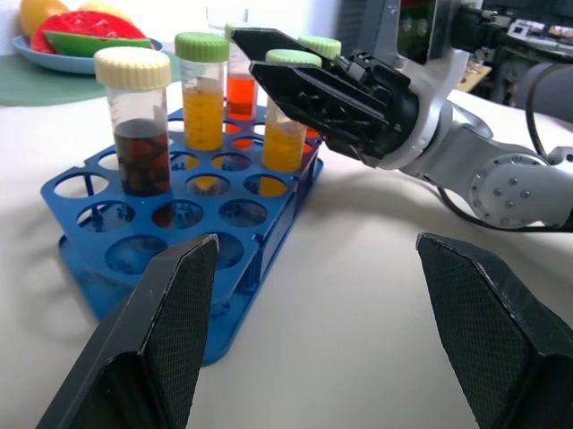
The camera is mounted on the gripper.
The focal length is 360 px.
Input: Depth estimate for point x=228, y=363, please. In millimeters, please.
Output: 176 millimeters
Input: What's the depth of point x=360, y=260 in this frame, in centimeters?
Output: 25.1 centimeters
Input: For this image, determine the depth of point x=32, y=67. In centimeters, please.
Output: 49.9 centimeters
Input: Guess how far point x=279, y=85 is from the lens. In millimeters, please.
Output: 191 millimeters
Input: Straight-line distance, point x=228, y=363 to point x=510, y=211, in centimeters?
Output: 21.6 centimeters
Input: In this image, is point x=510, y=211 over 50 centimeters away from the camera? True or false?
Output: false
